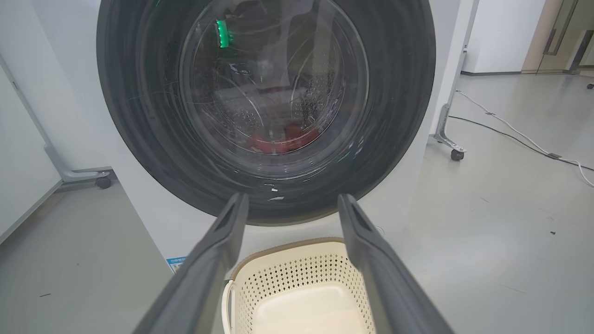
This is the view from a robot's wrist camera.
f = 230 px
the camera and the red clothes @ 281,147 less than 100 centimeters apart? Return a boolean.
true
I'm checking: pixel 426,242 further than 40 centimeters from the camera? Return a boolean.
true
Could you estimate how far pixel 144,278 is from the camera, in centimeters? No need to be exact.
roughly 57 centimeters
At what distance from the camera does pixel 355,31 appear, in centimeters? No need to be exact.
roughly 33 centimeters
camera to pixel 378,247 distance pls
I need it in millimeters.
roughly 68 millimeters
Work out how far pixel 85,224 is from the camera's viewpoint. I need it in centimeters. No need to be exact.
roughly 75 centimeters
